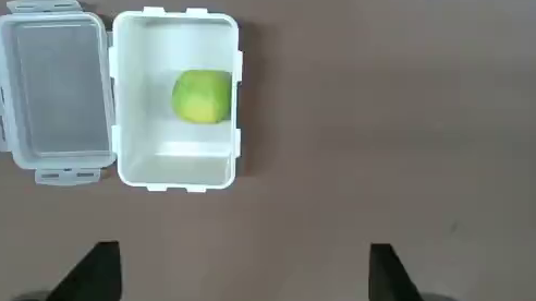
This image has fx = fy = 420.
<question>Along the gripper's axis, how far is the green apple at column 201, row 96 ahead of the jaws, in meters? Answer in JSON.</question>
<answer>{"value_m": 0.383}</answer>
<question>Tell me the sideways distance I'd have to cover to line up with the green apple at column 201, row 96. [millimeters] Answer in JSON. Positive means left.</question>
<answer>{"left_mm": 85}</answer>
